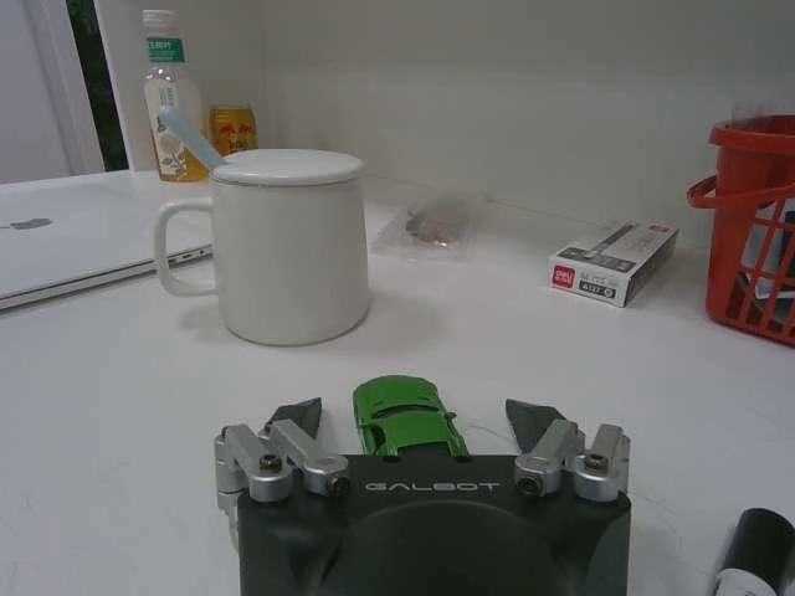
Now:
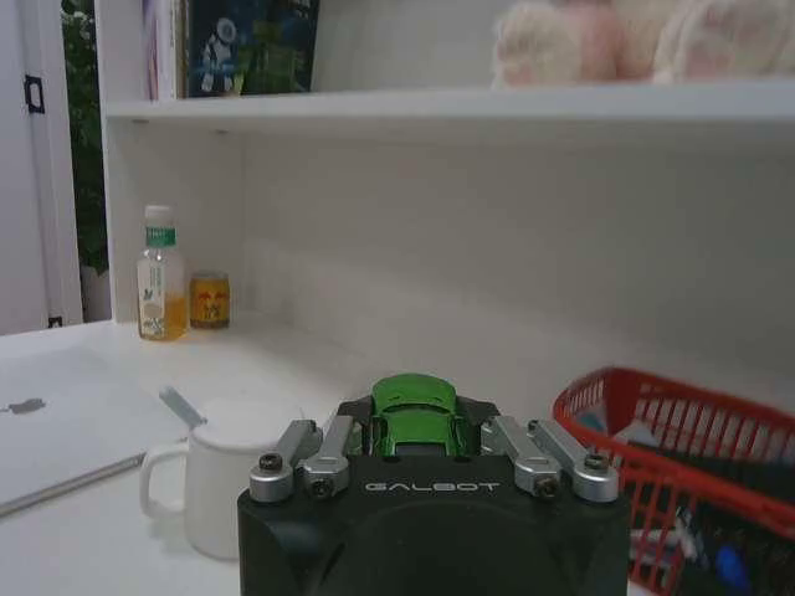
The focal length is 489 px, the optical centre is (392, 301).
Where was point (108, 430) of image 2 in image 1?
[124, 239]
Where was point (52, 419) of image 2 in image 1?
[57, 235]
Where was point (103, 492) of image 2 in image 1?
[121, 292]
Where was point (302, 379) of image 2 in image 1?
hidden
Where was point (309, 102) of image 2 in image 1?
out of view
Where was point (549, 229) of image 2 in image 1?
out of view
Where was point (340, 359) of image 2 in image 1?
[389, 188]
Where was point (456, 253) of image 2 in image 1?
[532, 19]
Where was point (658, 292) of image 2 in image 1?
out of view
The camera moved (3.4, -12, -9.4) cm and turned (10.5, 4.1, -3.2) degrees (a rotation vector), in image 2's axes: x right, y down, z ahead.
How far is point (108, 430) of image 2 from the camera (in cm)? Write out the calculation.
Match in image 1: (124, 239)
Lens distortion: small
Corrected for the turn = (124, 239) rotated by (-10.5, -4.1, 3.2) degrees = (81, 312)
Shift in y = 312 - 430 = -118 px
Pixels from centre = 312 - 301 = 11 px
Depth = (focal length · move down - pixels from centre · move ahead) / shift = (489 · (-12) - 11 · (-9.4)) / (-118) = (-5868 - (-103.4)) / (-118) = -5764.6 / (-118) = 48.9 cm
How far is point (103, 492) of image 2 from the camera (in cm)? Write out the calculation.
Match in image 1: (121, 292)
Lens distortion: small
Corrected for the turn = (121, 292) rotated by (-10.5, -4.1, 3.2) degrees = (68, 367)
Shift in y = 367 - 492 = -125 px
Pixels from centre = 367 - 301 = 66 px
Depth = (focal length · move down - pixels from centre · move ahead) / shift = (489 · (-12) - 66 · (-9.4)) / (-125) = (-5868 - (-620.4)) / (-125) = -5247.6 / (-125) = 42.0 cm
